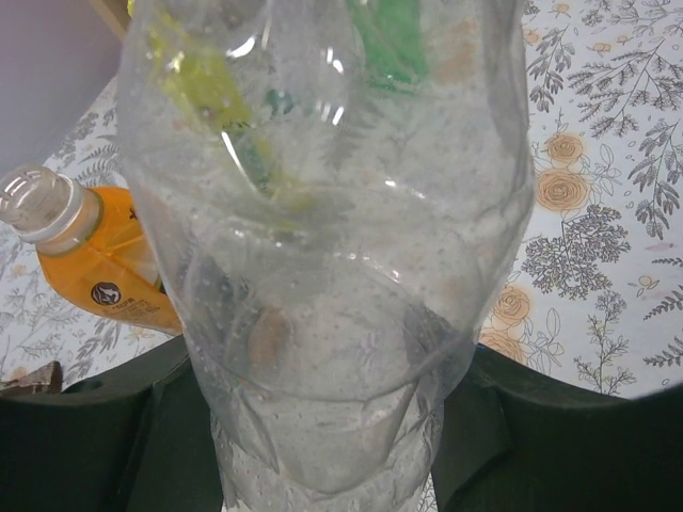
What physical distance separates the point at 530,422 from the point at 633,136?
368 millimetres

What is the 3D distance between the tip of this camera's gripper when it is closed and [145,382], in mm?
80

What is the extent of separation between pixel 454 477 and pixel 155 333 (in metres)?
0.338

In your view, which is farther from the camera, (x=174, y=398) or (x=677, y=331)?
(x=677, y=331)

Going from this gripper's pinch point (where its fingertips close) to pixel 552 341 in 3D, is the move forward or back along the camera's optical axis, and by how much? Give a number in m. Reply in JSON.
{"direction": "forward", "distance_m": 0.135}

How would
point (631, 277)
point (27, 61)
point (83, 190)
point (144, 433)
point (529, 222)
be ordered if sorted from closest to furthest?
point (144, 433) < point (83, 190) < point (631, 277) < point (529, 222) < point (27, 61)

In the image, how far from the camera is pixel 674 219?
0.297 m

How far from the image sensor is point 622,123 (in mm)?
341

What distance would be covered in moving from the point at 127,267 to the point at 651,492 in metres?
0.196

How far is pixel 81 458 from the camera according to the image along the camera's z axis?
0.181 feet

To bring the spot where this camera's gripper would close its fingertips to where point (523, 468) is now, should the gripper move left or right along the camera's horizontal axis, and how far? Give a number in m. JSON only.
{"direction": "right", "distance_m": 0.030}

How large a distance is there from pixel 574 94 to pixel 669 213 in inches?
5.28

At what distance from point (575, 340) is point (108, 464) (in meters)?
0.297

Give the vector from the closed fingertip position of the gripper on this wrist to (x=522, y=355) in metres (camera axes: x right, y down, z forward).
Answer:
(0.131, 0.048, 0.136)

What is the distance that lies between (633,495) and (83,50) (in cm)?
71.6

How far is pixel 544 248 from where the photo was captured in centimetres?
31.4

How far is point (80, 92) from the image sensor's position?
581 mm

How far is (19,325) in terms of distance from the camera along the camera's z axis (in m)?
0.430

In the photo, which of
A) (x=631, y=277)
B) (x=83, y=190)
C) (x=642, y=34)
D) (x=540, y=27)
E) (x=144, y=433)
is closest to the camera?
(x=144, y=433)

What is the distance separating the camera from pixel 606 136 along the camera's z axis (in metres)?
0.340

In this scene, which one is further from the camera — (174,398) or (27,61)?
(27,61)

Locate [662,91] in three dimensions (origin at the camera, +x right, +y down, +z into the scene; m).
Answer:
(0.273, -0.140, 0.344)

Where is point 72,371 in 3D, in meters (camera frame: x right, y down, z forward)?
(-0.243, 0.104, 0.386)

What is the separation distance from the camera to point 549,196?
0.331m

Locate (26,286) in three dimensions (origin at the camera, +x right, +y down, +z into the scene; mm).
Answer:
(-336, 29, 453)

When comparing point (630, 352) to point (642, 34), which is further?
point (642, 34)

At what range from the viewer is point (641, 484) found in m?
0.044
